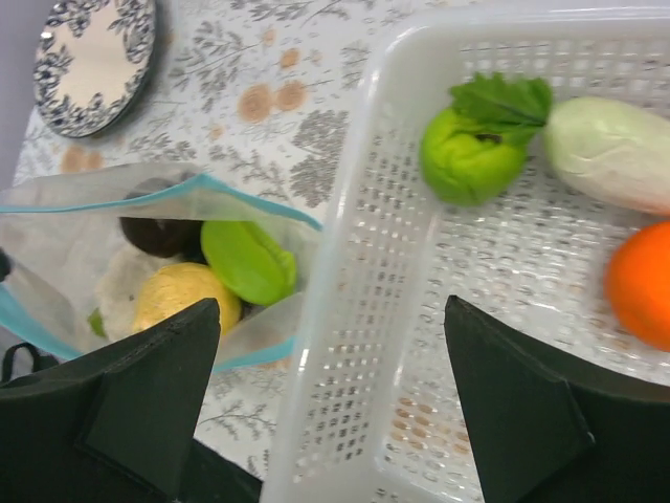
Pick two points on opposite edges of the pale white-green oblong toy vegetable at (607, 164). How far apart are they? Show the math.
Actual size ~ 5.4 cm
Edges: (599, 200), (623, 101)
Size in the image = sqrt((623 - 599)**2 + (200 - 101)**2) = 102 px
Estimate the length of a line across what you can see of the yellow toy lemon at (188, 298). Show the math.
Actual size ~ 6.9 cm
Edges: (138, 297), (238, 299)
Size in the image = sqrt((238 - 138)**2 + (299 - 297)**2) = 100 px
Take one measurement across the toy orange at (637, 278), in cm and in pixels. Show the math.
Actual size ~ 6.0 cm
Edges: (637, 233), (637, 337)
Size in the image = 337 - 233 = 104 px
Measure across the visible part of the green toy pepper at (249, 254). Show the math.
Actual size ~ 5.2 cm
Edges: (224, 285), (267, 234)
Size in the image = sqrt((267 - 224)**2 + (285 - 234)**2) = 67 px
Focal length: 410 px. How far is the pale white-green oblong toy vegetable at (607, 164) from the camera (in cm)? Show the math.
Depth = focal length * actual size / size in the image = 410 * 5.4 / 102 = 21.7 cm
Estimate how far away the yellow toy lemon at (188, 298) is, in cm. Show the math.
Depth = focal length * actual size / size in the image = 410 * 6.9 / 100 = 28.3 cm
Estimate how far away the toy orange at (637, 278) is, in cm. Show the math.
Depth = focal length * actual size / size in the image = 410 * 6.0 / 104 = 23.7 cm
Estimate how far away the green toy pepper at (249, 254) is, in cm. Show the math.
Depth = focal length * actual size / size in the image = 410 * 5.2 / 67 = 31.8 cm
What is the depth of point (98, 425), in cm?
7.5
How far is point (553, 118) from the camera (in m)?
0.23
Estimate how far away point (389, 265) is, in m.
0.29
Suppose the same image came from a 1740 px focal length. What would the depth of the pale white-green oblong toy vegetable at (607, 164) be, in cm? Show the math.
Depth = focal length * actual size / size in the image = 1740 * 5.4 / 102 = 92.1 cm
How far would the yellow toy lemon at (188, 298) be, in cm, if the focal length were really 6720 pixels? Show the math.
Depth = focal length * actual size / size in the image = 6720 * 6.9 / 100 = 463.7 cm
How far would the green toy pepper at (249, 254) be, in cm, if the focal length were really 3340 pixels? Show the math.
Depth = focal length * actual size / size in the image = 3340 * 5.2 / 67 = 259.2 cm
